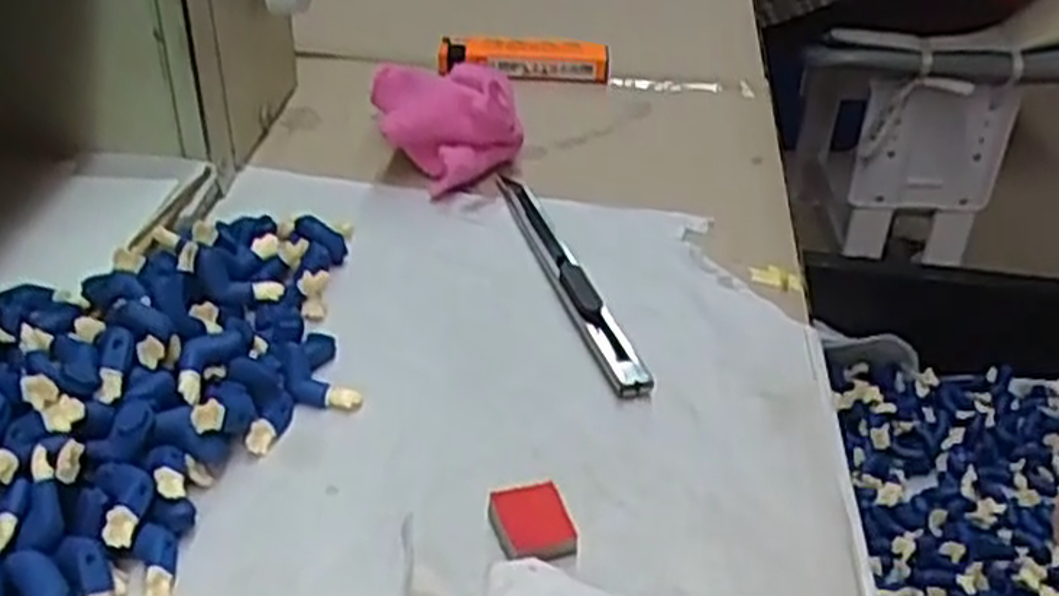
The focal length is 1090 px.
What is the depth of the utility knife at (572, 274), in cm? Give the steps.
Edge pixels: (499, 174), (641, 396)
Physical size parallel to the image plane ≈ 9.2 cm
Size in pixels = √((641 - 499)² + (396 - 174)²) = 264 px
Distance from the camera = focal length · physical size / size in pixels = 1090 · 9.2 / 264 = 38.0 cm
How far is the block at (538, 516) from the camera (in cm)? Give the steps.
Edge pixels: (489, 520), (572, 520)
Physical size parallel to the image plane ≈ 2.2 cm
Size in pixels = 572 - 489 = 83 px
Distance from the camera = focal length · physical size / size in pixels = 1090 · 2.2 / 83 = 28.9 cm
